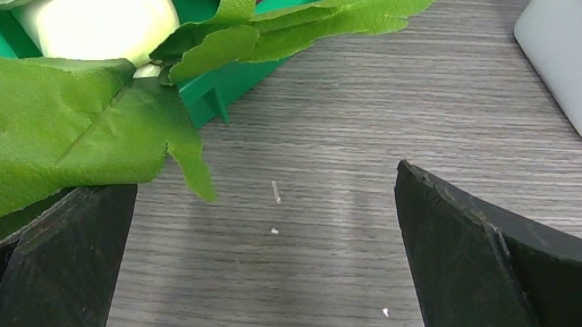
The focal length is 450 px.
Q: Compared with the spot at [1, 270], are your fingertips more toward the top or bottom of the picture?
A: The fingertips are nearer the top of the picture than the spot at [1, 270].
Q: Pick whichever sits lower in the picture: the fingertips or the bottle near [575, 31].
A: The fingertips are lower in the picture.
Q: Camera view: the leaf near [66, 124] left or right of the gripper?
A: My answer: left.
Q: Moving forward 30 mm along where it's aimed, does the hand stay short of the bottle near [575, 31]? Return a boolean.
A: True
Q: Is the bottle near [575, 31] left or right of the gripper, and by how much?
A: About 13 cm right, I think.
